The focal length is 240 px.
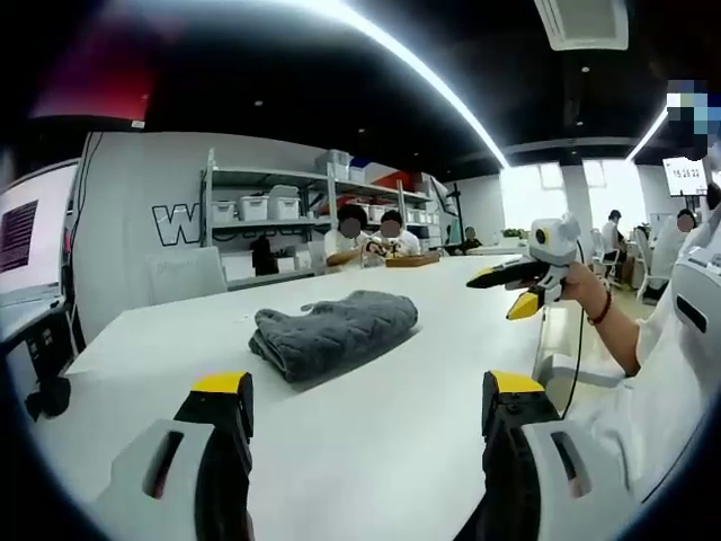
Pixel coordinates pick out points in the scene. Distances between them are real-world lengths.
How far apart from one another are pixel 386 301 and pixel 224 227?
2.12 m

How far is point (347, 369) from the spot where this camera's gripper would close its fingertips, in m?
0.18

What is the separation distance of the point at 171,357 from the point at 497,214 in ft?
19.10

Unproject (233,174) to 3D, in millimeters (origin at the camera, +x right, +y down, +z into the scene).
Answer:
(-1324, -969, 2005)

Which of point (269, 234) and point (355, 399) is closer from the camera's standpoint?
point (355, 399)

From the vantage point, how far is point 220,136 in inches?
88.57

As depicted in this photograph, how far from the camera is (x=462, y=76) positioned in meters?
1.88

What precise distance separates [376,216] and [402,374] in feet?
10.72

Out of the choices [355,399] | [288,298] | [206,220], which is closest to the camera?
[355,399]

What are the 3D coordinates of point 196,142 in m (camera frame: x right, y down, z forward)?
(-2.031, -1.539, 2.030)

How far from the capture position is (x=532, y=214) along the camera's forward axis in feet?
14.07

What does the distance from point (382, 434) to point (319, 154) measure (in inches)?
148.61

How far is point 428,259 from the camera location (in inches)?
60.33

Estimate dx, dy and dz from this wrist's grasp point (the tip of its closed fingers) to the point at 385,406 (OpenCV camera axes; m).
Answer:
(0.022, 0.080, 0.077)

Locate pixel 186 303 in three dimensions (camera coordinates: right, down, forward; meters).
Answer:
(-0.744, 0.140, 0.784)

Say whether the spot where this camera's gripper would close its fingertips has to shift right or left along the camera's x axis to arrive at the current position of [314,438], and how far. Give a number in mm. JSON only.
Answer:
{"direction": "left", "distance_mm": 39}

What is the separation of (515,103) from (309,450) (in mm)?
3921

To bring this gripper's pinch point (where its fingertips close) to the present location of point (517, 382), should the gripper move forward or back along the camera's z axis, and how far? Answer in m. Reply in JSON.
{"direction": "back", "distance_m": 0.041}

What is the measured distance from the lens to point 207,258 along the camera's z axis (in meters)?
1.09

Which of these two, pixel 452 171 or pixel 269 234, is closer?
pixel 269 234

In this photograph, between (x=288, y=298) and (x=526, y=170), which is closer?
(x=288, y=298)

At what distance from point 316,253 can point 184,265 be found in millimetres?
1193

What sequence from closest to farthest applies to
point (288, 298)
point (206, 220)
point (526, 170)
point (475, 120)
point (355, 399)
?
point (355, 399)
point (288, 298)
point (206, 220)
point (475, 120)
point (526, 170)

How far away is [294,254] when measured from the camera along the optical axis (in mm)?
2776

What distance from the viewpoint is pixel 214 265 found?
1111mm

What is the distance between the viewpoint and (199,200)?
217.0 cm

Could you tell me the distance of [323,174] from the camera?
297.2cm
